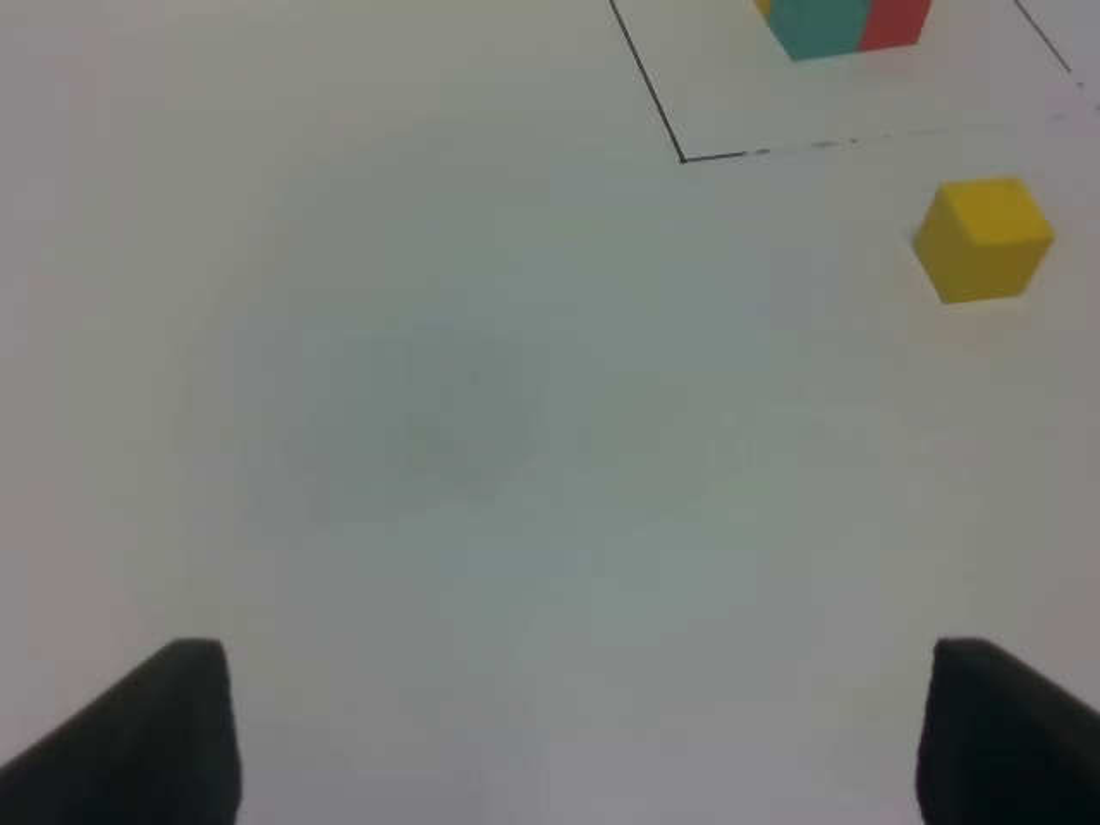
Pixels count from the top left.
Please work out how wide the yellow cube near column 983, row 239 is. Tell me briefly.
About 6.2 centimeters, judging by the image.
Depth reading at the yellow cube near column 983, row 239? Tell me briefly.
45.9 centimeters from the camera.
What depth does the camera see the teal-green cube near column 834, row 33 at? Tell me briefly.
I'd estimate 58.4 centimeters.
